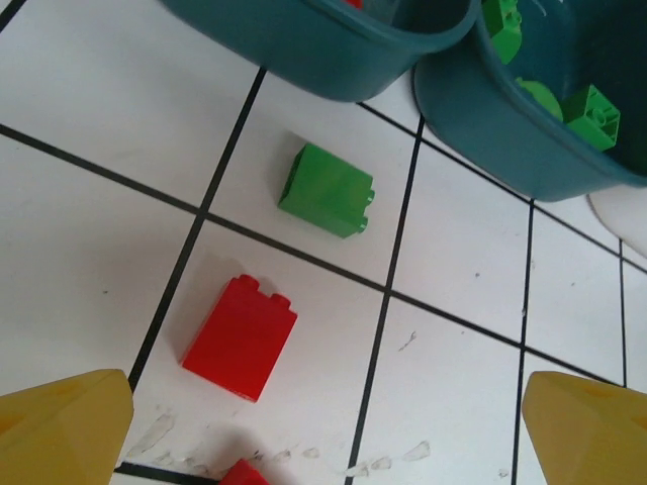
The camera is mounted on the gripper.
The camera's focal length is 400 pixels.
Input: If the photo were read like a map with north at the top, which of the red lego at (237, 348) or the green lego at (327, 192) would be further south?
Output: the red lego
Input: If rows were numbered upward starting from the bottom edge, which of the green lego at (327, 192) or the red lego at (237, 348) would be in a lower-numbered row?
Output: the red lego
